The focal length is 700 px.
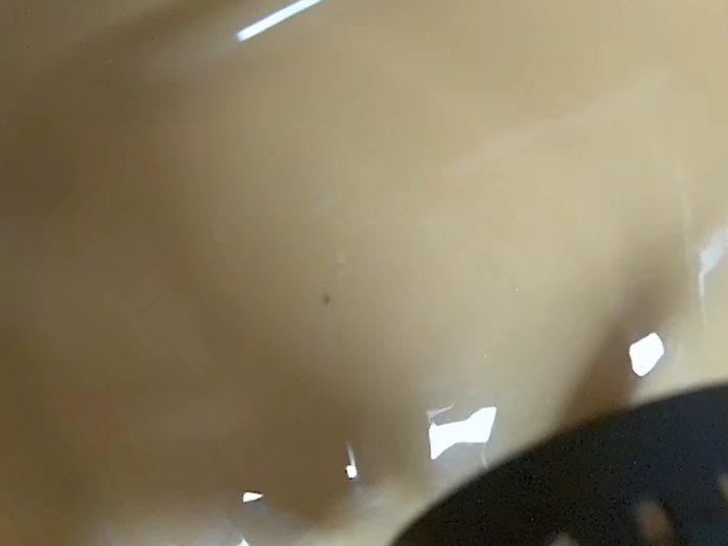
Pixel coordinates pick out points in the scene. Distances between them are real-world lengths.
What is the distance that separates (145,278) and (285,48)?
0.111 ft

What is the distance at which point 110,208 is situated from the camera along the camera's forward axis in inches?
3.67

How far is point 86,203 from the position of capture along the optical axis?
9.2cm

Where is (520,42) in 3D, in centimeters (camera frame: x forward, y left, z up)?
(9.6, -2.3, 3.1)

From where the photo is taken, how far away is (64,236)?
9.3 centimetres

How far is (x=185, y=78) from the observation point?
89 mm

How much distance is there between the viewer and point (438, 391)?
0.116 m

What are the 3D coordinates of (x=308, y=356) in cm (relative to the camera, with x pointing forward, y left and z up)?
(10.7, 0.7, -1.2)

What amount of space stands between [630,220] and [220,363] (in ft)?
0.225

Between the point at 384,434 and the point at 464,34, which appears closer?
the point at 464,34

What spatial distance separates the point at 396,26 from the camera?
92 mm

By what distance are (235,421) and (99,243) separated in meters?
0.031

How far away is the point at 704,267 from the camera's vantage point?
121 mm

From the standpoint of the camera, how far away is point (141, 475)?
10.6cm

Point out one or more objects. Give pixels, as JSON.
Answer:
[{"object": "black watch", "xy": [643, 521]}]

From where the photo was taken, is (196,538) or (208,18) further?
(196,538)

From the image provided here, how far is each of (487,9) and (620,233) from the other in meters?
0.043
